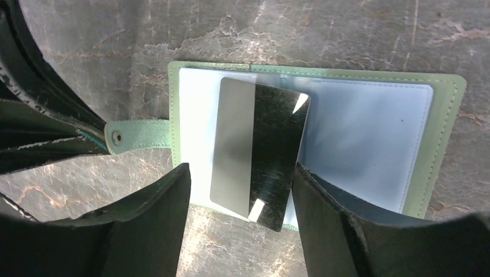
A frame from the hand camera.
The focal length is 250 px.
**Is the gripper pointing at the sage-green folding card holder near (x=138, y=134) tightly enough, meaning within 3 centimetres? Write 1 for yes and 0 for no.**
0

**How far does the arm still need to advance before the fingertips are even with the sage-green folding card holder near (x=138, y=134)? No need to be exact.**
around 3 centimetres

